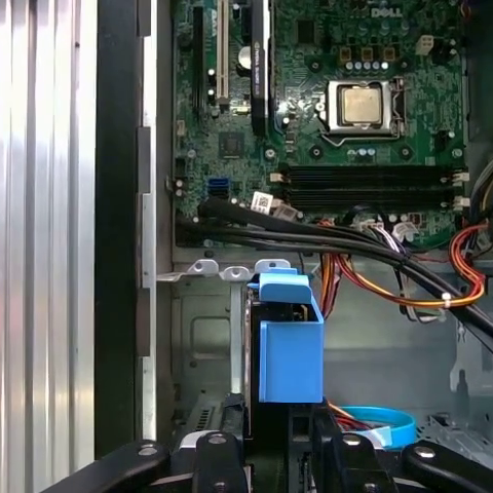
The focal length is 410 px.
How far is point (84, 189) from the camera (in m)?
0.361
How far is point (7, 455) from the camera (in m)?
0.356
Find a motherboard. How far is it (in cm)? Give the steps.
Pixel: (318, 108)
Endpoints: (175, 124), (463, 124)
Span in the image = 463 - 175 = 288 px
Real span ≈ 24.3 cm
Distance = focal length * real span / span in the image = 410 * 24.3 / 288 = 34.6 cm
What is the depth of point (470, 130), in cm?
34.3
